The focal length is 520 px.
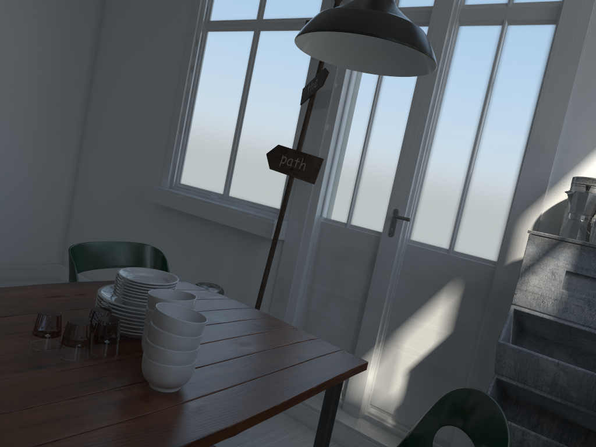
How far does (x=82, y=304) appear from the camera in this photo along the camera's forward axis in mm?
1895

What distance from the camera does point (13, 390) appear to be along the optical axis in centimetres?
120

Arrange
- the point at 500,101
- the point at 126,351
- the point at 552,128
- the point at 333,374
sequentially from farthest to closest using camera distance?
the point at 500,101 > the point at 552,128 > the point at 333,374 > the point at 126,351

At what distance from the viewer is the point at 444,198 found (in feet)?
10.0

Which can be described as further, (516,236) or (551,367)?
(516,236)

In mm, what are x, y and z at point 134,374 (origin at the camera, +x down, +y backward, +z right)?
(388, -1412, -448)

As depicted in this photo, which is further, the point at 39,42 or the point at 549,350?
the point at 39,42

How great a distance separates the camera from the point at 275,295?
3.70 metres

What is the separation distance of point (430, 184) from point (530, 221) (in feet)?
2.08

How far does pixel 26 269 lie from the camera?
5.21m

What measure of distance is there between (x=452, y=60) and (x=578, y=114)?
2.65ft

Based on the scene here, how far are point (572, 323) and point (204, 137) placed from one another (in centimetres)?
320

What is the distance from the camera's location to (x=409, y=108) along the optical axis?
127 inches

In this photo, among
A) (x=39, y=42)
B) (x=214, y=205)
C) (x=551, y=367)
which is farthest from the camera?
(x=39, y=42)

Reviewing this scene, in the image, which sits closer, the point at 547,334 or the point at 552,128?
the point at 547,334

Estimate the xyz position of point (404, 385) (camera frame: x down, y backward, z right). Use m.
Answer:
(0.93, -3.14, 0.65)

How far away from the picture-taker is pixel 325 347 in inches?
78.4

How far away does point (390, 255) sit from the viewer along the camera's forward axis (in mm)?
3172

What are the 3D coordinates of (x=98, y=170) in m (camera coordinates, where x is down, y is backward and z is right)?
(-0.62, -5.16, -2.00)

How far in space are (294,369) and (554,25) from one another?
91.4 inches

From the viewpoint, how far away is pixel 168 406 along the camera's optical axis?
128 centimetres

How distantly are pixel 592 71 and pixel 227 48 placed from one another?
2712mm

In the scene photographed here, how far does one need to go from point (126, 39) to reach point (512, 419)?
4.60m
